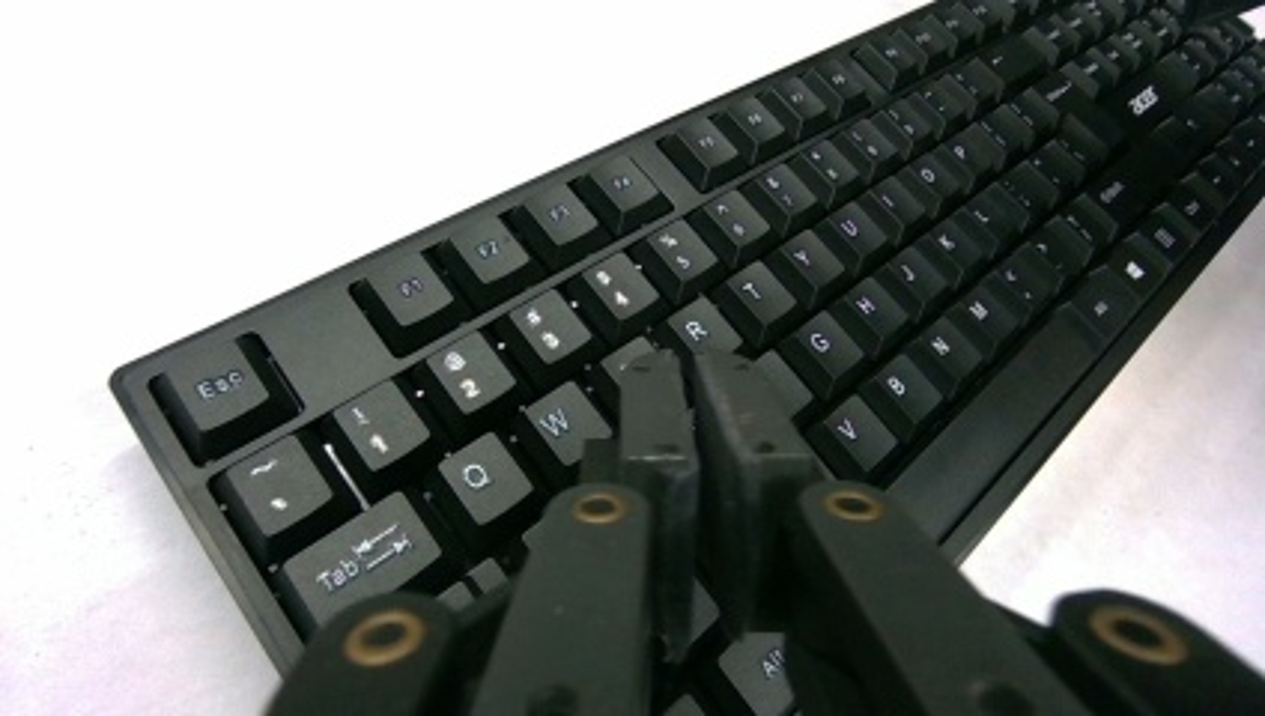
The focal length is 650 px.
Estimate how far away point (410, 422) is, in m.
0.12
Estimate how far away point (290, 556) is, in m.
0.11
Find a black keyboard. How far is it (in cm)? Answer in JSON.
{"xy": [923, 222], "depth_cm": 17.9}
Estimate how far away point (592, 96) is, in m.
0.20
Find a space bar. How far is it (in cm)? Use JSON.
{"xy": [947, 478], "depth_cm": 14.5}
